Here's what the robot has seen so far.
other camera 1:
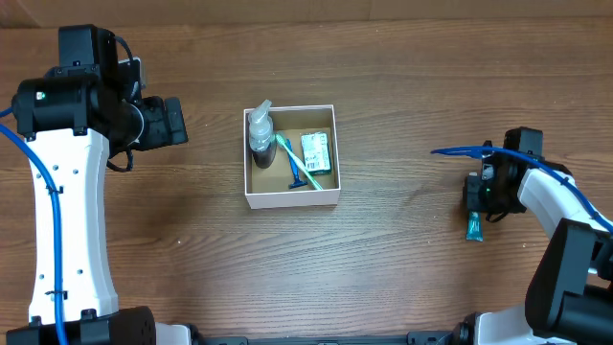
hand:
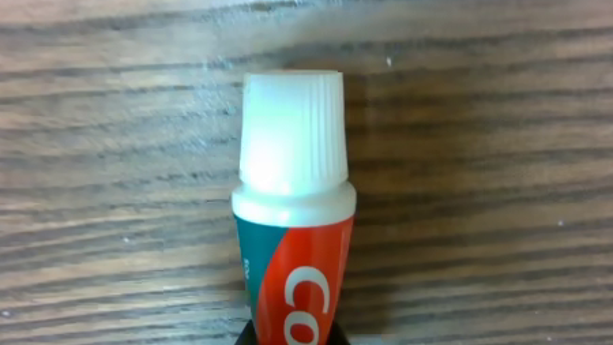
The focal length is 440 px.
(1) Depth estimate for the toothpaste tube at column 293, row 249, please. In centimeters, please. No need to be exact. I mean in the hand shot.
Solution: About 7 cm.
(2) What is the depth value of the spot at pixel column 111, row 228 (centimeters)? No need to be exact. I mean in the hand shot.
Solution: About 10 cm.
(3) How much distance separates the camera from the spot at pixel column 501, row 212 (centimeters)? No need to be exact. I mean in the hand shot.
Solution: About 9 cm.
